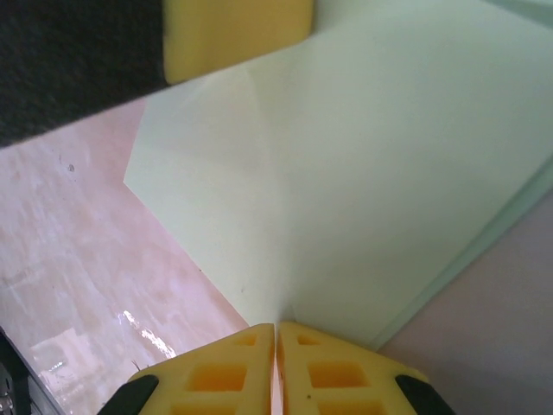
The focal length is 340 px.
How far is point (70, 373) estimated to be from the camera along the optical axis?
0.20 m

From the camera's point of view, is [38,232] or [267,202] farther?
[38,232]

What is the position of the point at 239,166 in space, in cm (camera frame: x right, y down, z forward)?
(-1.0, -1.2, 8.9)

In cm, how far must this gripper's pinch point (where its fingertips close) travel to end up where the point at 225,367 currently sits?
2.6

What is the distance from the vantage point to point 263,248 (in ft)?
0.29

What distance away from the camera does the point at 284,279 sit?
87 mm

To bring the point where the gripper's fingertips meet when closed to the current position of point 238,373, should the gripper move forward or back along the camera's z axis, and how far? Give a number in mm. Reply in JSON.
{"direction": "back", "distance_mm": 24}

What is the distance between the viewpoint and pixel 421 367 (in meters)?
0.07

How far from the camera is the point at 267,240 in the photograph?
8.8 cm

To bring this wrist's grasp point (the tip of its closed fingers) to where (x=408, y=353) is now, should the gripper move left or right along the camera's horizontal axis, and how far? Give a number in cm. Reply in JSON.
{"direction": "right", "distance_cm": 2.7}

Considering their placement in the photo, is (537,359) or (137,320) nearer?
(537,359)

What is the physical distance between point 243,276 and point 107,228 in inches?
2.81

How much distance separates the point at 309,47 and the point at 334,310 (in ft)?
0.19

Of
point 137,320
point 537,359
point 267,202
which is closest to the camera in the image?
point 537,359

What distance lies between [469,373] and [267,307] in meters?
0.05

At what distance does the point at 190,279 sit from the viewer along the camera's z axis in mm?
110

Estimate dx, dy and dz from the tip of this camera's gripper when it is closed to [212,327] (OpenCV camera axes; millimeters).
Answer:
(-21, 2, 15)

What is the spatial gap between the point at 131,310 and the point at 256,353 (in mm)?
85

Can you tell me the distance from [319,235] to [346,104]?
29 mm

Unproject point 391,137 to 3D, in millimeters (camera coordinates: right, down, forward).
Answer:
(22, -14, 65)

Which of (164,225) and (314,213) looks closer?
(314,213)

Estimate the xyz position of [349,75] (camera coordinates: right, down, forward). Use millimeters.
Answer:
(15, -27, 68)

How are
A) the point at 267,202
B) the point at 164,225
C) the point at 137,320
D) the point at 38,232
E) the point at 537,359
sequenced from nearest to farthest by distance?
the point at 537,359, the point at 267,202, the point at 164,225, the point at 137,320, the point at 38,232

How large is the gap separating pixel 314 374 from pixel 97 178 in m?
0.11

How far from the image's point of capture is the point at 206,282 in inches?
4.16

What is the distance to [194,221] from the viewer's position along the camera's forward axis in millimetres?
104

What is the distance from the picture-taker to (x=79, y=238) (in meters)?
0.15
